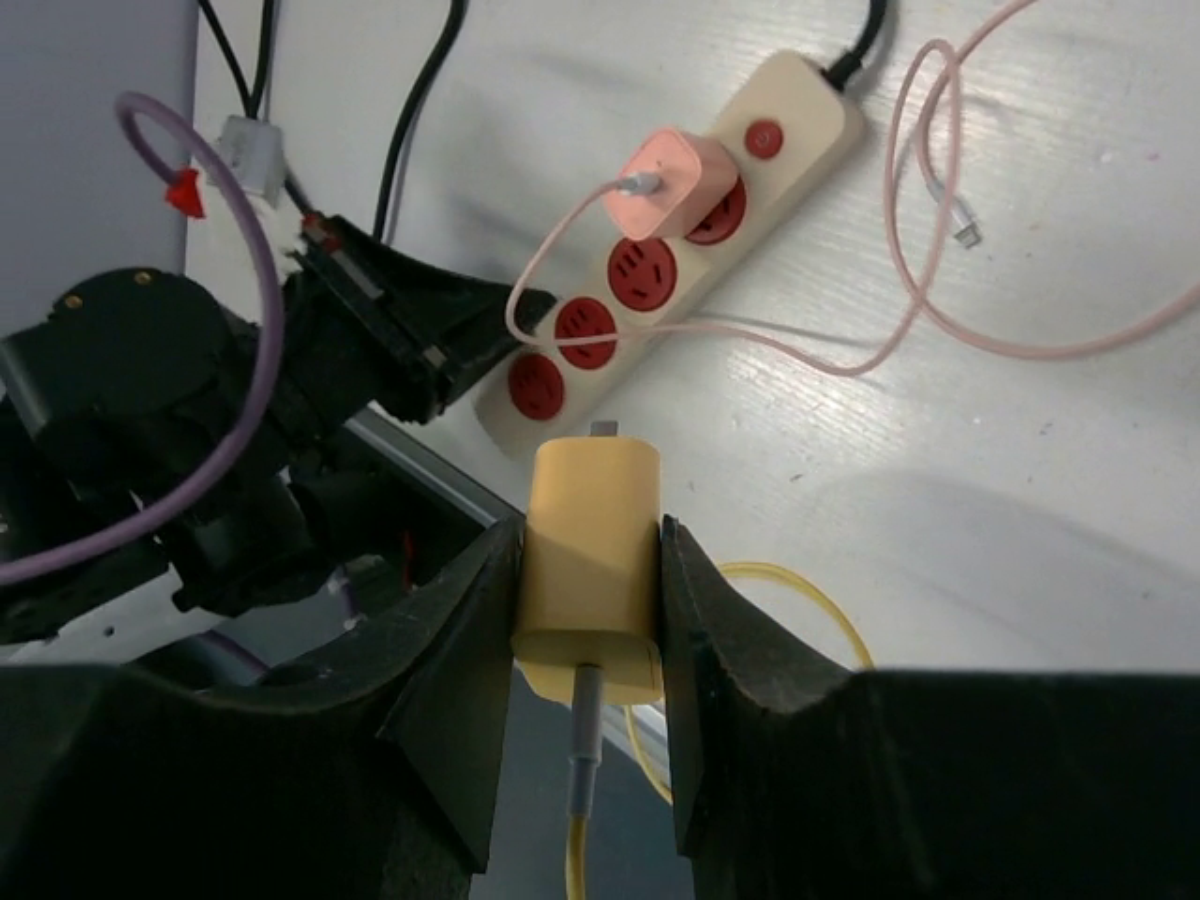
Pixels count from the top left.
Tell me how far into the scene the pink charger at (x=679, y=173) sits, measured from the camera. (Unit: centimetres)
27.9cm or so.

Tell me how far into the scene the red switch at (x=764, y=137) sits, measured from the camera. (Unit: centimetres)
30.5cm or so.

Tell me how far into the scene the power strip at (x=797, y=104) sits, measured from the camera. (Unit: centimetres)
29.5cm or so.

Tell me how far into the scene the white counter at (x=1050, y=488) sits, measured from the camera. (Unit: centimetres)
29.8cm or so.

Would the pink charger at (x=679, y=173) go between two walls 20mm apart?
Nope.

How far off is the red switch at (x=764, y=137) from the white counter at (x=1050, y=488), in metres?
Around 0.186m, point to point.

